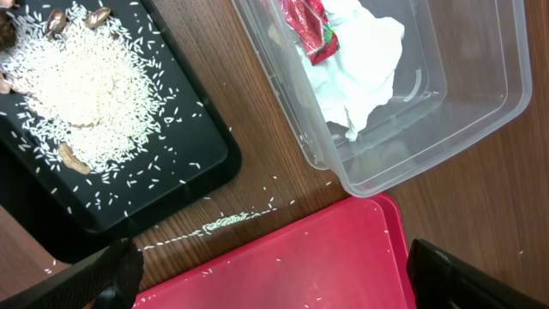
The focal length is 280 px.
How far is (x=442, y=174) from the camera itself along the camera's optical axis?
0.368 metres

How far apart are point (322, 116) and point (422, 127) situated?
15.8 cm

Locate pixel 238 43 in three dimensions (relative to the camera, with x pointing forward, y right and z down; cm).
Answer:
(27.2, -3.6, -11.0)

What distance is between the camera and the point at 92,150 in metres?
0.263

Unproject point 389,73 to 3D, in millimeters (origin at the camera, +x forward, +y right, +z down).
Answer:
(283, 116, -83)

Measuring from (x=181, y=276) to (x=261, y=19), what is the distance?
0.286 meters

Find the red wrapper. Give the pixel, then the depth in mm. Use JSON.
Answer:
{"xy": [309, 27], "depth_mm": 245}

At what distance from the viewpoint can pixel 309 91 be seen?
0.204m

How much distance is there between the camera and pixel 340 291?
14.50 inches

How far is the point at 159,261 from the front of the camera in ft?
1.000

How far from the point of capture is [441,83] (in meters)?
0.321

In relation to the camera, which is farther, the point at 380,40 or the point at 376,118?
the point at 376,118

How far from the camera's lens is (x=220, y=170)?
0.963 ft

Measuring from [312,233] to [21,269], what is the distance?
30.5 cm

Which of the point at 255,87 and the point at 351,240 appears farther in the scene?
the point at 351,240

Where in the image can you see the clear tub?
(480, 112)

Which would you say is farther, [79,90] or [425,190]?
[425,190]

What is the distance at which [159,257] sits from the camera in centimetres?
30.4

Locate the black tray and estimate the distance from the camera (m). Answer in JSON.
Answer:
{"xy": [198, 154], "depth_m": 0.287}

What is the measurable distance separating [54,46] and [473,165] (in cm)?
49.5
